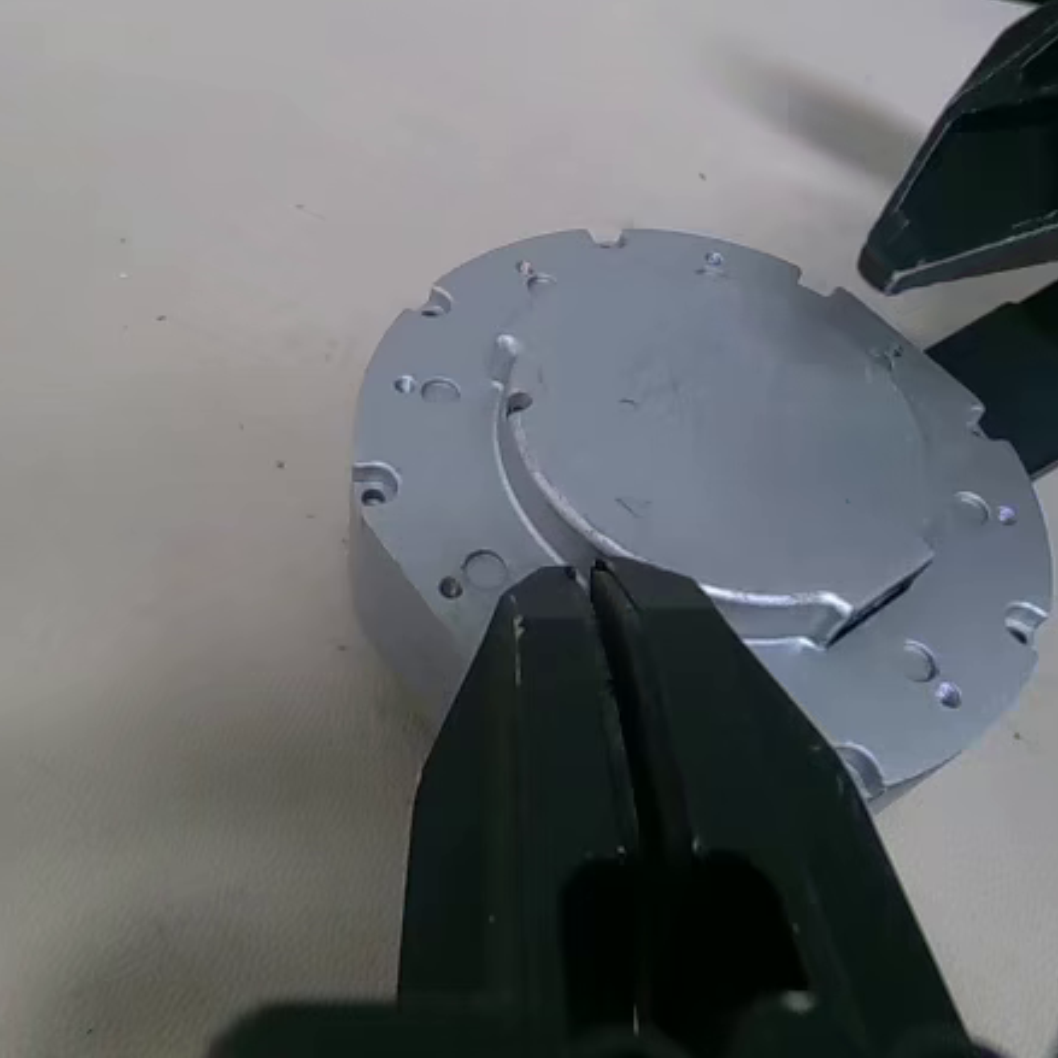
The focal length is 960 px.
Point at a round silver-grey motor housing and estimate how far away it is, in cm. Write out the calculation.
Pixel: (649, 396)
Edges: (355, 436), (1049, 566)
Size in pixels = √((1049 - 355)² + (566 - 436)²) = 706 px
True size ≈ 8.6 cm
Depth = focal length × true size / size in pixels = 960 × 8.6 / 706 = 11.7 cm
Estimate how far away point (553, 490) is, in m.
0.11
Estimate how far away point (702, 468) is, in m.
0.12
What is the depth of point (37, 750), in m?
0.11
